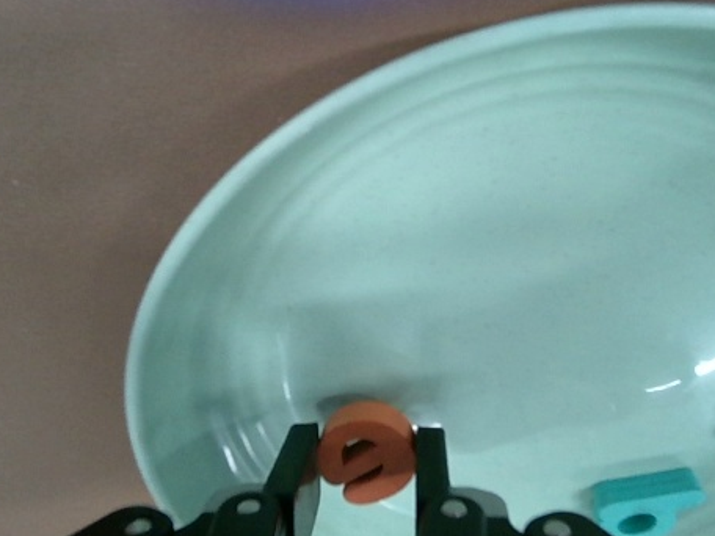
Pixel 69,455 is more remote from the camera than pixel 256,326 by 3.9 cm.
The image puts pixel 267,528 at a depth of 11.5 cm.
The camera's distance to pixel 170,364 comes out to 14.5 cm.
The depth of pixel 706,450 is 17.1 cm.
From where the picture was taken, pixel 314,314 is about 14.7 cm away.
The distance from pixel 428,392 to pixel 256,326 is 4.9 cm.
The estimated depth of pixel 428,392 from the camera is 16.2 cm.
